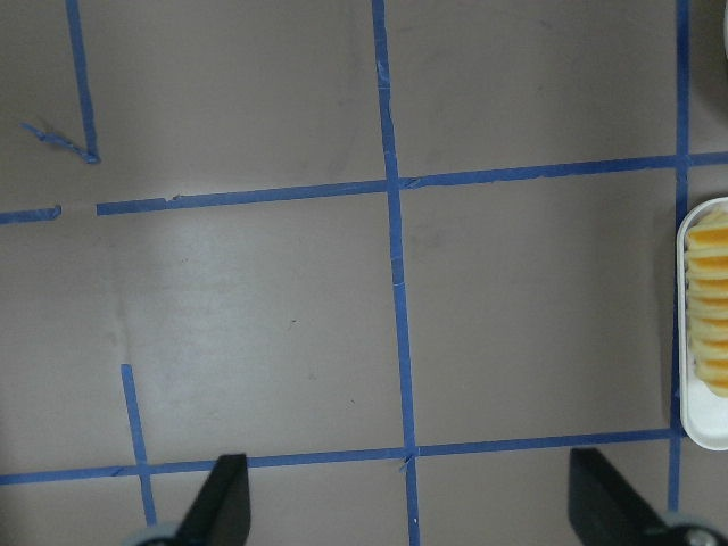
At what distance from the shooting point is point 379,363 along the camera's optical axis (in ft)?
1.53

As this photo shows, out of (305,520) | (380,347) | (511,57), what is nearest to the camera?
(511,57)

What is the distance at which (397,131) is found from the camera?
43.1 cm

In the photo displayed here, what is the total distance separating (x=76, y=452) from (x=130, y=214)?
0.746 feet

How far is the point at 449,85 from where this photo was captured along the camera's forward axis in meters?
0.42

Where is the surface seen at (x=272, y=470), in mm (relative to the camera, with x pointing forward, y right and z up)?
(484, -86, -181)

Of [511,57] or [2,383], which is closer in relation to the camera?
[511,57]

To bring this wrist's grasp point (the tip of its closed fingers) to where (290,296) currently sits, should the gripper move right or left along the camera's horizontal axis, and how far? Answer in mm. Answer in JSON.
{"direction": "left", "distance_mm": 77}

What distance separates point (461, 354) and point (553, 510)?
0.17 m

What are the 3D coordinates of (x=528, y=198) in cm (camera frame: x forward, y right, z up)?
(43.8, 13.4, 6.2)

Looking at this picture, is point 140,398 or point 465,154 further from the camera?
point 140,398

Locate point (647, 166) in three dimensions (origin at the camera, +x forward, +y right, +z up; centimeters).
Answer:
(43.3, 23.0, 8.7)

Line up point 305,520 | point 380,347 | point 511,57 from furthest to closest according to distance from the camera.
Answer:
point 305,520
point 380,347
point 511,57

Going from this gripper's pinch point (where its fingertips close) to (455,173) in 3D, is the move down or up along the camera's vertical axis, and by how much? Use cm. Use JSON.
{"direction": "up", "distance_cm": 14.0}

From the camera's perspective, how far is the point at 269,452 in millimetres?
481

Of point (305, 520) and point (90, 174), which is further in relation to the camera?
point (305, 520)

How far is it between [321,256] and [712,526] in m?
0.44

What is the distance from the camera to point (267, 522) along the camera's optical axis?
494mm

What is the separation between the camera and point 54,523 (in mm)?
497

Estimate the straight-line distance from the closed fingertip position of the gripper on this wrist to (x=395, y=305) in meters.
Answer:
0.30

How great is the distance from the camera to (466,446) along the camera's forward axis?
478mm

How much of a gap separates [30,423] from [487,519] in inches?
16.84

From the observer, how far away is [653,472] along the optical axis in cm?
48.0

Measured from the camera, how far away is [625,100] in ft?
1.39

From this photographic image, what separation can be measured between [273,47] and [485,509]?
44.3 cm

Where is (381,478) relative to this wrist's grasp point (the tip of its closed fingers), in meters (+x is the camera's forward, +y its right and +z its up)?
(0.324, 0.002, -0.130)

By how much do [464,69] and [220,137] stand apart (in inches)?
8.05
